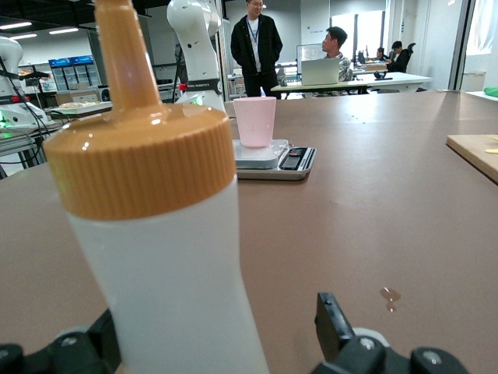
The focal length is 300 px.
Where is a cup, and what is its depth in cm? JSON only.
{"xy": [254, 112], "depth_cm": 51.0}
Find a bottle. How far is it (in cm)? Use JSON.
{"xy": [144, 171], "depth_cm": 7.5}
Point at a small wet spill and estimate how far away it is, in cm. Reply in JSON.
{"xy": [391, 295], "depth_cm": 23.3}
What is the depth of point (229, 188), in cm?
9.5
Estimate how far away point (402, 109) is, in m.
1.056
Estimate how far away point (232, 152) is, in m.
0.097
